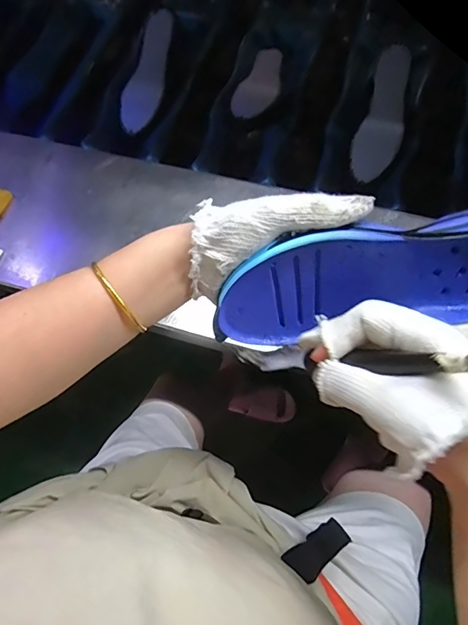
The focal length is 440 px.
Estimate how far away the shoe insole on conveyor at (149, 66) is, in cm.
73.5
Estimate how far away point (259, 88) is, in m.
0.662
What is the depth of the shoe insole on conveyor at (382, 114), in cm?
66.2
